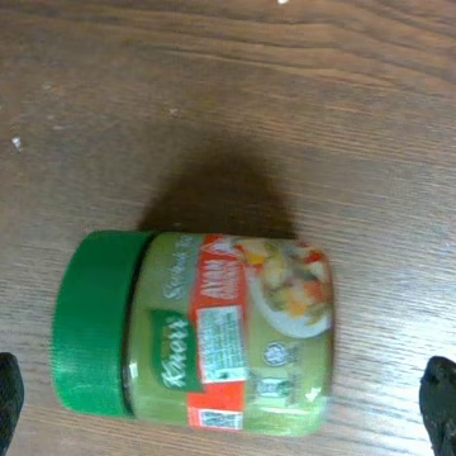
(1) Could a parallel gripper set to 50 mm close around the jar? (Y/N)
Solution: N
